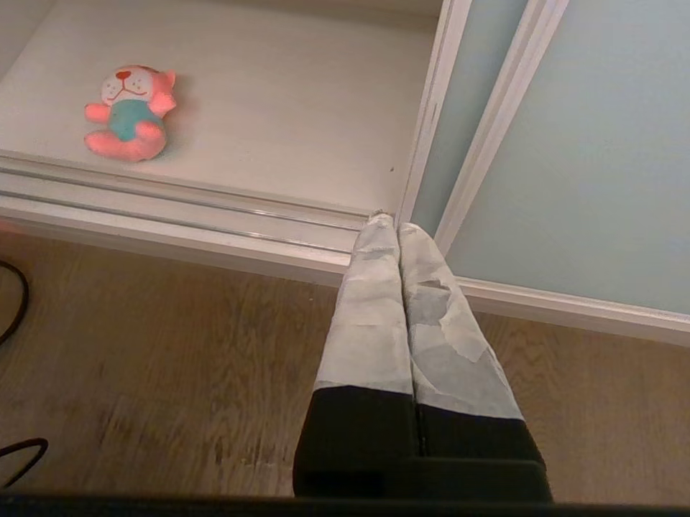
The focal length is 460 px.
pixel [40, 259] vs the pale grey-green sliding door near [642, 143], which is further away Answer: Pixel [40, 259]
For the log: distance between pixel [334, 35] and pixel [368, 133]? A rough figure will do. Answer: 24 cm
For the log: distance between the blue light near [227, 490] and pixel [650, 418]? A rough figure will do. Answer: Not in this picture
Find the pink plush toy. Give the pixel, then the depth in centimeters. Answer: [129, 111], 69 cm
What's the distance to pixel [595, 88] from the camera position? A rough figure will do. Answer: 35 cm
